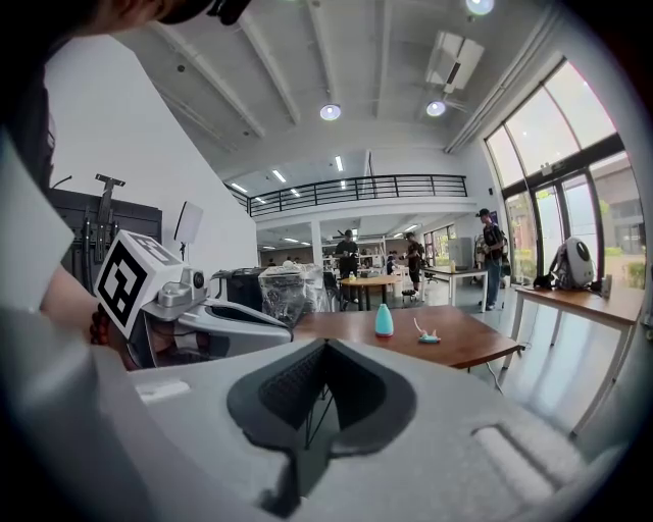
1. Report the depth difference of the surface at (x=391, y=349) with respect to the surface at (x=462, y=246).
-3.53m
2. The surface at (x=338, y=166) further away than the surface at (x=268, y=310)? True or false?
true
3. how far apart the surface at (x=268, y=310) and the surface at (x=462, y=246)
5.71m
